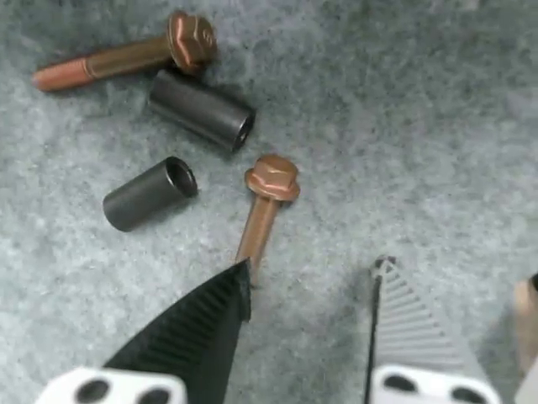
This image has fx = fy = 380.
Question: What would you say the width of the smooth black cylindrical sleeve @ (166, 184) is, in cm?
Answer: roughly 1.6 cm

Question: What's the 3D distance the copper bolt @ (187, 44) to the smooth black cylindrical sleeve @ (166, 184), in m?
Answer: About 0.050 m apart.

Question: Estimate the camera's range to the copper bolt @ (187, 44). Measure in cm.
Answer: Looks like 11.8 cm.

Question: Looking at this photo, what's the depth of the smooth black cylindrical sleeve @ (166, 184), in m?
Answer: The depth is 0.142 m.

